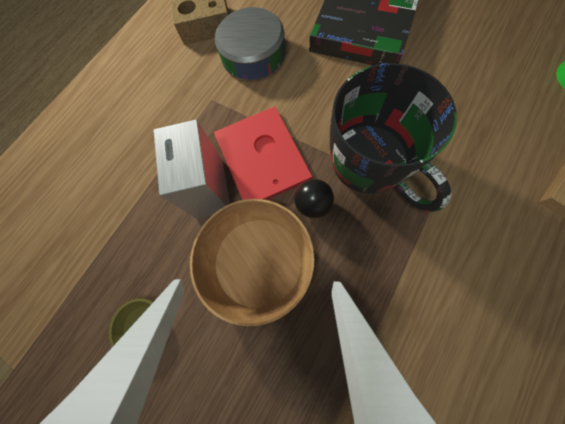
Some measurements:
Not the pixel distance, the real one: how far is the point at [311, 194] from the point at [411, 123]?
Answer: 12.7 cm
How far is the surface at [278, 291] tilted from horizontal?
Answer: 0 degrees
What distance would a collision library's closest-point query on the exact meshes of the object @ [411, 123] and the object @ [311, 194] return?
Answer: 1.6 cm
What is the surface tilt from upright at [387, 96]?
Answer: 5 degrees
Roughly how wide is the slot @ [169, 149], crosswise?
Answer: 0.7 cm
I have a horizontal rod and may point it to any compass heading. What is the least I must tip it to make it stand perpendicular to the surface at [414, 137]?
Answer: 8 degrees
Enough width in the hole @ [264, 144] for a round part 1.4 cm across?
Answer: Yep
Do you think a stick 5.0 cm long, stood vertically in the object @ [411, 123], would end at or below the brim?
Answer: Yep
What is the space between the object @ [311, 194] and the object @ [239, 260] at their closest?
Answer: 1.2 cm
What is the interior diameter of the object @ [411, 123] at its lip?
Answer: 9.3 cm
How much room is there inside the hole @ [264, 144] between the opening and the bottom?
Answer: 0.6 cm
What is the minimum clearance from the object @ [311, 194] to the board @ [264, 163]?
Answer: 0.8 cm
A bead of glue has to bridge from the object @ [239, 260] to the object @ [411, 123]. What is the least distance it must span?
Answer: 6.2 cm
